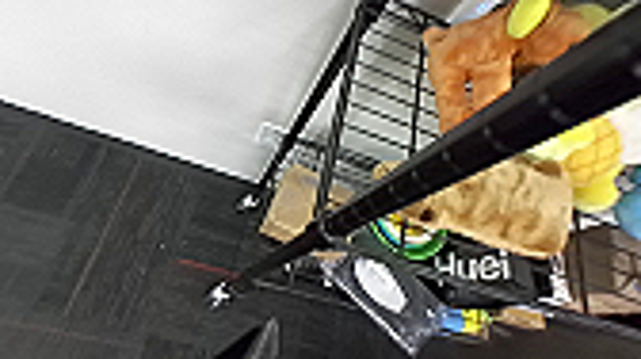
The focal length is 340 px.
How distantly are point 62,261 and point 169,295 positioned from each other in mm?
337

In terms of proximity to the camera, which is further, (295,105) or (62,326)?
(62,326)

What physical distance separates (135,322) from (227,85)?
33.46 inches

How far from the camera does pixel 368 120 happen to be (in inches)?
24.77

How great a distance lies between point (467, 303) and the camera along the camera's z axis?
0.805 metres

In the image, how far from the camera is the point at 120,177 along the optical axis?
1.201 meters

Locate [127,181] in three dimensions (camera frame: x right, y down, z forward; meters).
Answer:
(-0.665, -0.027, 1.205)

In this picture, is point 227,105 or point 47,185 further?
point 47,185

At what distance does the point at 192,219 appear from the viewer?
124.1 centimetres

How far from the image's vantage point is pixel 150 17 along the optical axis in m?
0.549

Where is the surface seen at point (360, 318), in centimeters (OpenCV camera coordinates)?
(17.4, 50.6, 133.2)

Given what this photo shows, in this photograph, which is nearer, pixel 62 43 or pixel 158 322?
pixel 62 43

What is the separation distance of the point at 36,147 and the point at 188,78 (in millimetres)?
853

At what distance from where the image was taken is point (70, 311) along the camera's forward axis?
3.353ft

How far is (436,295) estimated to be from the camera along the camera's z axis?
819 millimetres

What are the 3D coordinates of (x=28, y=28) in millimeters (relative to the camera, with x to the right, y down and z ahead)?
(-510, -285, 603)

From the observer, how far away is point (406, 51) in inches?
19.68

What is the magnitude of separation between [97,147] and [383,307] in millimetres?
1115

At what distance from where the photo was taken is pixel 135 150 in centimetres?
123.9

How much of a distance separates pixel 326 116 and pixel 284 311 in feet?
2.734

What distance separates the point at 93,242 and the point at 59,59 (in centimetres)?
65.7
